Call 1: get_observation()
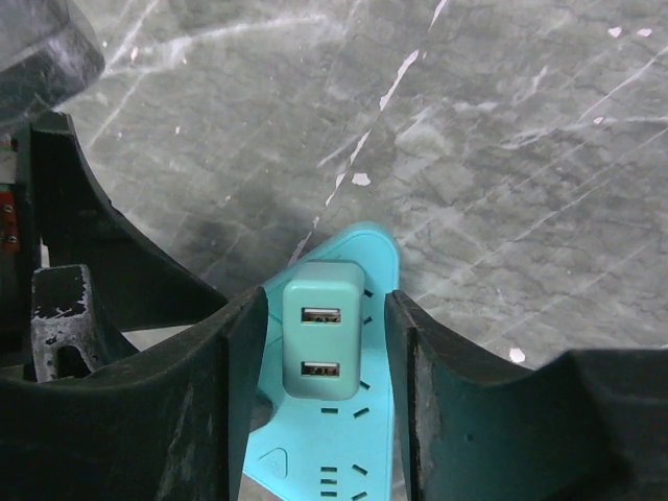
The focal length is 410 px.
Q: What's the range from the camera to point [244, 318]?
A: That's 11.4 centimeters.
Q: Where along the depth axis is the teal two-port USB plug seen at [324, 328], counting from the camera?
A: Estimated at 14.3 centimeters.
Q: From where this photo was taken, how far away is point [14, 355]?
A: It's about 10.8 centimeters away.
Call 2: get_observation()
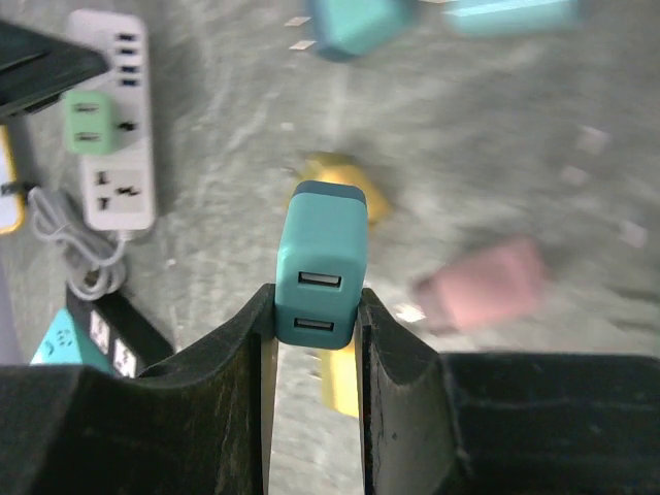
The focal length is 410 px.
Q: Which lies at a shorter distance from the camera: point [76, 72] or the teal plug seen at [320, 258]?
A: The teal plug seen at [320, 258], by the look of it.
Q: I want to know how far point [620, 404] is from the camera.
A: I'd estimate 3.1 centimeters.
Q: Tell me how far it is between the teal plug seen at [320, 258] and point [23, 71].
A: Close to 27.6 centimeters.
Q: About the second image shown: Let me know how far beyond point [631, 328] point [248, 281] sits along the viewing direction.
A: About 13.5 centimeters.
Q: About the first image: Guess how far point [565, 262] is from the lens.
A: 18.3 centimeters, roughly.
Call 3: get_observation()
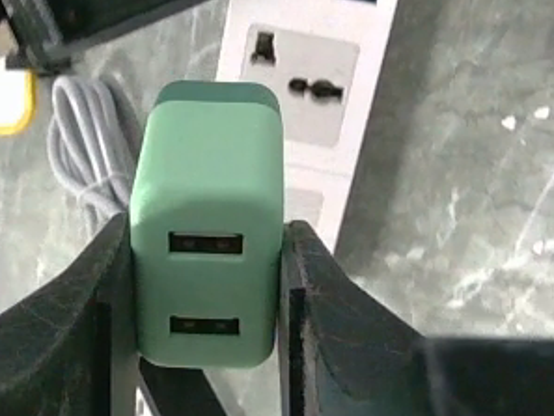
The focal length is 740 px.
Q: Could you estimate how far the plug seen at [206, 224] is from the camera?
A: Depth: 12.6 centimeters.
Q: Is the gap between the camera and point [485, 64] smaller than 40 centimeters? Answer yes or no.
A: yes
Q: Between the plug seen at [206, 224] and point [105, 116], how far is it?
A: Just about 28.6 centimeters.
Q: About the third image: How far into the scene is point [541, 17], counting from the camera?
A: It's roughly 19.5 centimeters from the lens.
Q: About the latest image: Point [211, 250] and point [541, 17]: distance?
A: It's about 12.1 centimeters.
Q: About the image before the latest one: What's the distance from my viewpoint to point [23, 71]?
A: It's roughly 26.4 centimeters from the lens.
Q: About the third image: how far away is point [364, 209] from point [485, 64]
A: I get 7.0 centimeters.
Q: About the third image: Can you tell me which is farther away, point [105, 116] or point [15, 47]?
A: It would be point [105, 116].
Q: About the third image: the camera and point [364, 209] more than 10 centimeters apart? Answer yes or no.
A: yes
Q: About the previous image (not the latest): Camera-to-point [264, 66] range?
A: 25.5 centimeters.
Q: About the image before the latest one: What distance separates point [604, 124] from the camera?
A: Roughly 15.7 centimeters from the viewpoint.
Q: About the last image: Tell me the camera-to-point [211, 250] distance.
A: 12.9 centimeters from the camera.
